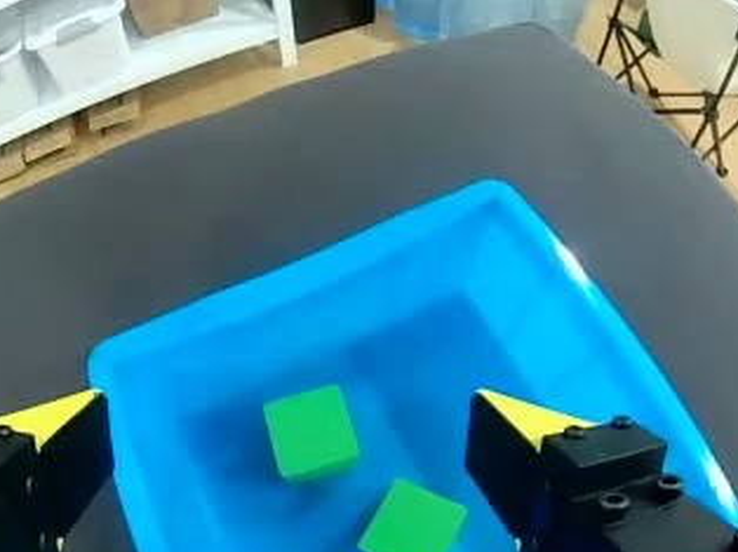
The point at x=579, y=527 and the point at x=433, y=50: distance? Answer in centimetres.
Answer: around 35.5 centimetres
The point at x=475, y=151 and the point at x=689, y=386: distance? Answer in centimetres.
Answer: around 18.9 centimetres
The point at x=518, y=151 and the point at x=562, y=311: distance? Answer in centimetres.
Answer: around 15.4 centimetres
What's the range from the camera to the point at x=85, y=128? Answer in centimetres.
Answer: around 132.4 centimetres
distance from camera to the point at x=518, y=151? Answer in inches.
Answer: around 11.8 inches
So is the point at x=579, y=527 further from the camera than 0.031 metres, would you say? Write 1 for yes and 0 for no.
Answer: 1
